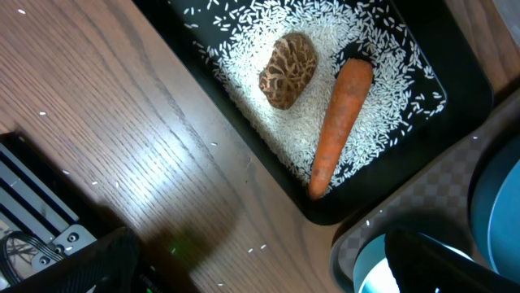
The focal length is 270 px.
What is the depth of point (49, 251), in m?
0.240
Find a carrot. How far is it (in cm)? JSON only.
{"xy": [356, 74], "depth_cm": 21.5}
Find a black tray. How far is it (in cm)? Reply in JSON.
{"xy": [353, 198], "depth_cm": 25.0}
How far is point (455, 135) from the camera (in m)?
0.232
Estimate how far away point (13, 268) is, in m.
0.232
